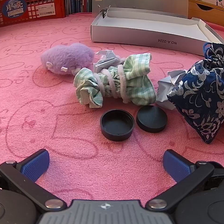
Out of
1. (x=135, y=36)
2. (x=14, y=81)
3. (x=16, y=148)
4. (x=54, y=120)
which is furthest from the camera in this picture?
(x=135, y=36)

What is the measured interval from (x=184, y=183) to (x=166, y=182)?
6.8 centimetres

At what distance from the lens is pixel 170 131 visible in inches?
6.81

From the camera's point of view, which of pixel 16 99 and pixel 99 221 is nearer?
pixel 99 221

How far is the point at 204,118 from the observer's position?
142 millimetres

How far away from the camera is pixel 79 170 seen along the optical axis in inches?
5.56

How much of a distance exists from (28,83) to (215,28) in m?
0.619

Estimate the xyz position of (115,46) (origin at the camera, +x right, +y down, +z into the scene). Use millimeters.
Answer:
(7, -124, 313)

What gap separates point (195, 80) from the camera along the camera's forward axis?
0.133m

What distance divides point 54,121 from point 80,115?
0.029 meters

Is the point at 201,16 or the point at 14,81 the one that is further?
the point at 201,16

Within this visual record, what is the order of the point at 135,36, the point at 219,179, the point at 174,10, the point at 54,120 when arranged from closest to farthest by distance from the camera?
the point at 219,179, the point at 54,120, the point at 135,36, the point at 174,10

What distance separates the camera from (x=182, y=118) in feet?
0.606

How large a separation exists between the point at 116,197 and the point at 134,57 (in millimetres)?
132

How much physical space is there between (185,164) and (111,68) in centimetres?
12.9

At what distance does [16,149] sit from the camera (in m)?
0.151

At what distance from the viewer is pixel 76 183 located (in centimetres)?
13.3

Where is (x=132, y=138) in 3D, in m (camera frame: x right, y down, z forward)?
(0.020, 0.025, 0.166)

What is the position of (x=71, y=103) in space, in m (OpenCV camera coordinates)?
(-0.046, -0.010, 0.198)

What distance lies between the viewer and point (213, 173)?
0.083 m

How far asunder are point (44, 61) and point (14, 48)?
0.167 metres

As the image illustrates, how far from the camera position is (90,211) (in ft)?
0.182
